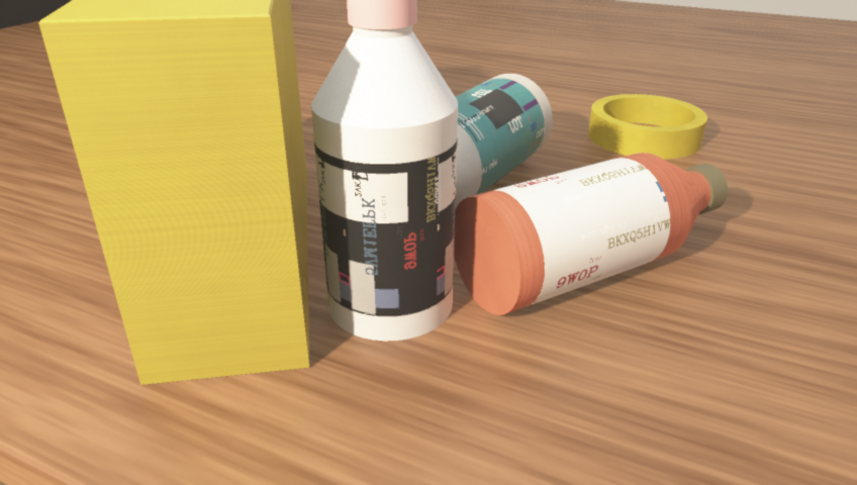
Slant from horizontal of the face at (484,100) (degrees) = 15
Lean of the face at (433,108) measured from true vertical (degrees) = 33
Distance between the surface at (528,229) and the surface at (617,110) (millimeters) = 328
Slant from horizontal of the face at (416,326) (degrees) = 90
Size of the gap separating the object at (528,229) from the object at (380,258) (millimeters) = 7
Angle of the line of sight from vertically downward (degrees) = 60
